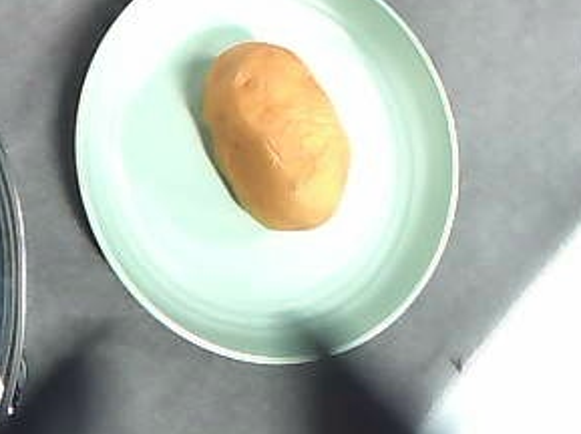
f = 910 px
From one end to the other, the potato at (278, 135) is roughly nine centimetres.
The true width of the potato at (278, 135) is six centimetres.
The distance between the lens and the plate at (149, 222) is forty-four centimetres.
